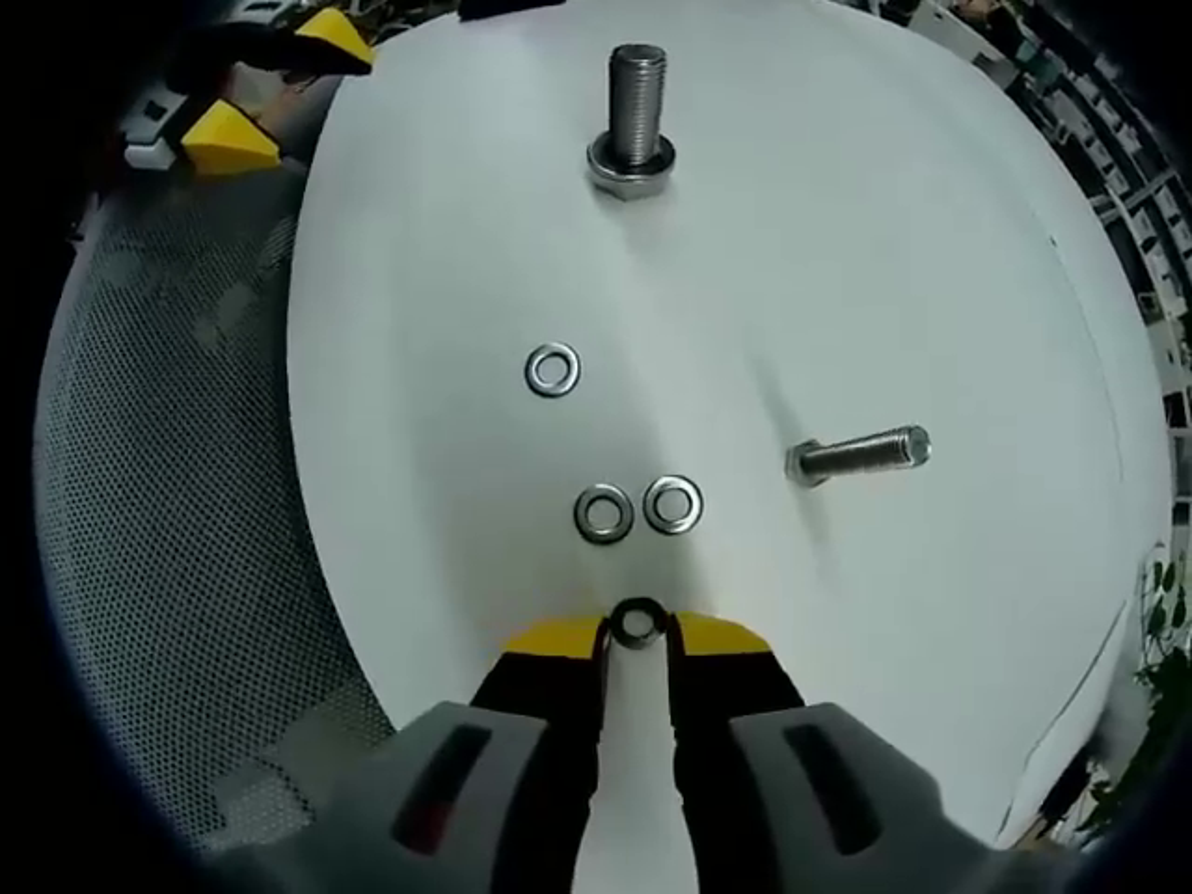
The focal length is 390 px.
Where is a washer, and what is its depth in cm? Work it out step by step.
Pixel: (673, 483)
Edge pixels: (643, 504), (703, 504)
Apparent size = 703 - 643 = 60 px
Physical size ≈ 2.0 cm
Depth = focal length * physical size / apparent size = 390 * 2.0 / 60 = 13.0 cm
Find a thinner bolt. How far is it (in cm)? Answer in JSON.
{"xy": [900, 447], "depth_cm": 7.3}
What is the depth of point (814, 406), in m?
0.133
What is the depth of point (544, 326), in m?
0.136
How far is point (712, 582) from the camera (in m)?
0.125
